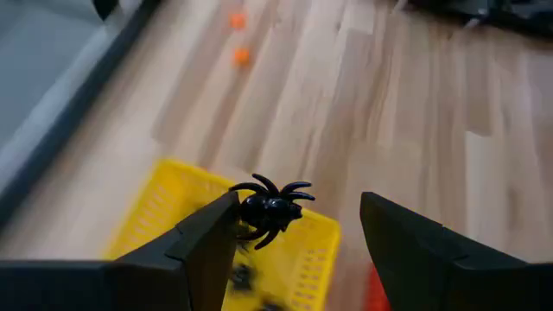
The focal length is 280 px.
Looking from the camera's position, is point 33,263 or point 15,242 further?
point 15,242

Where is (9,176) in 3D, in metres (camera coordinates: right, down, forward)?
(-0.231, 0.016, 0.239)

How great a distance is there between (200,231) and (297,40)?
331 mm

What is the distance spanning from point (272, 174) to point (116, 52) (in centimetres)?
22.1

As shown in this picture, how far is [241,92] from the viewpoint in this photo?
0.31m

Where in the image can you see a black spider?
(270, 209)

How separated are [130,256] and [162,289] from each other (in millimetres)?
18

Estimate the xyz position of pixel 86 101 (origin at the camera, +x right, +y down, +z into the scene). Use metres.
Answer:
(-0.197, -0.058, 0.284)

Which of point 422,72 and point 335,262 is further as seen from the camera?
point 422,72

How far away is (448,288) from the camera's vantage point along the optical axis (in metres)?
0.06

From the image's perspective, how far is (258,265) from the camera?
0.792 ft

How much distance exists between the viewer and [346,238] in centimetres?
26.1

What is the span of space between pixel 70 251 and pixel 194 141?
0.14m

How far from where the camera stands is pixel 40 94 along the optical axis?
48.65 inches

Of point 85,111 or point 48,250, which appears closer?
point 48,250

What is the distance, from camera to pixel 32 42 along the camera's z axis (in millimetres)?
1338

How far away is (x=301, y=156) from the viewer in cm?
28.9

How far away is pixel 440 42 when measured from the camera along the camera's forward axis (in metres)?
0.37
